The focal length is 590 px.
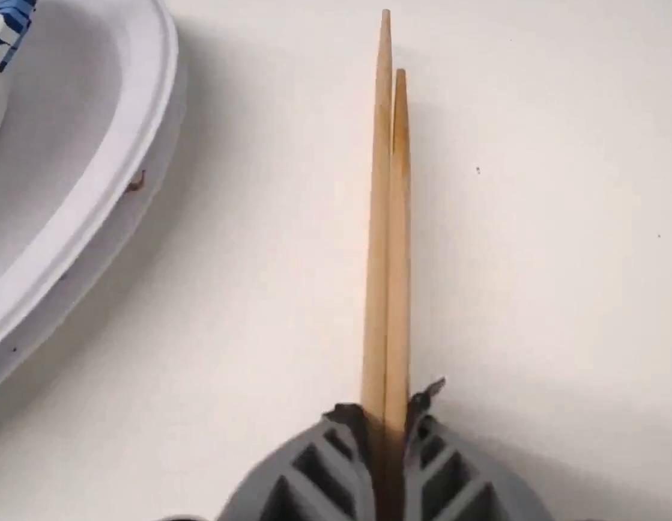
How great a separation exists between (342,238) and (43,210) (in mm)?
96

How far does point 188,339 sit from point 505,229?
9.7 cm

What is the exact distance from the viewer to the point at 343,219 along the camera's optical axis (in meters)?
0.181

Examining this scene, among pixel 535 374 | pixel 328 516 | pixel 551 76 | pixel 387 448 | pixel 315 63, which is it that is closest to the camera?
pixel 328 516

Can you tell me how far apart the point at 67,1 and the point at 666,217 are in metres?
0.250

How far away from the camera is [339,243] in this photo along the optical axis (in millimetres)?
176

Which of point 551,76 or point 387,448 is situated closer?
point 387,448

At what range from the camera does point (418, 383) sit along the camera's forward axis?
0.478 ft

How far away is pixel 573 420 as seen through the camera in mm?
133

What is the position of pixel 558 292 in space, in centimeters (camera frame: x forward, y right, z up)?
(15.4, 6.0, -0.9)

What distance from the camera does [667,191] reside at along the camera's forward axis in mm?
168

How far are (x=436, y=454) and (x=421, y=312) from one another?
0.186ft

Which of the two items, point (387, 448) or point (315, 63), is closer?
point (387, 448)

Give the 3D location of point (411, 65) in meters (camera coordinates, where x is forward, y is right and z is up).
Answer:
(0.223, 0.028, 0.076)

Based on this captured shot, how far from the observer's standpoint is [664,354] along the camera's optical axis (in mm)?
139

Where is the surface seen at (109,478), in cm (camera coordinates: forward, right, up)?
(14.4, -5.7, -5.4)

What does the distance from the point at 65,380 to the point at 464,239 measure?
12.1cm

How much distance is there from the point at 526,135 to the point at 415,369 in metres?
0.093

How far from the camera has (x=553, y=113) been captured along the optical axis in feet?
0.641

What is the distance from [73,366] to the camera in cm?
16.5

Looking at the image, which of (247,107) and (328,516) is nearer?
(328,516)

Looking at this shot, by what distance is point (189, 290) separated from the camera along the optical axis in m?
0.175

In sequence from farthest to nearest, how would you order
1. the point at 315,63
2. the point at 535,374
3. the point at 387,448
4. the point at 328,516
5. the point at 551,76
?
the point at 315,63 → the point at 551,76 → the point at 535,374 → the point at 387,448 → the point at 328,516
